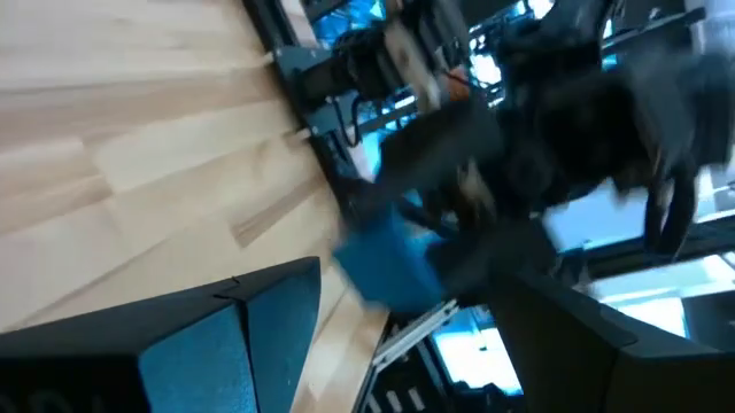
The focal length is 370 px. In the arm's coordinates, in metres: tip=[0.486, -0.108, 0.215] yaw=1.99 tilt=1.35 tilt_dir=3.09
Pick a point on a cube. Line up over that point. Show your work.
Cube: pixel (385, 258)
Spot straight below the gripper: (1, 376)
Offset right in the image ≈ 0.006 m
Offset up in the image ≈ 0.011 m
Image right, in the arm's axes = (cos(yaw), sin(yaw)) = (cos(1.99), sin(1.99)) = (-0.407, 0.913)
Image up, in the arm's axes = (-sin(yaw), cos(yaw)) = (-0.913, -0.407)
Move = offset right × image right + offset up × image up = 0.006 × (-0.407, 0.913) + 0.011 × (-0.913, -0.407) = (-0.012, 0.001) m
Target = tip + move = (0.486, -0.108) + (-0.012, 0.001) = (0.474, -0.107) m
Length of the move = √((-0.012)² + 0.001²) = 0.012 m
Lined up before moving (within 0.02 m)? 0.012 < 0.02, so yes
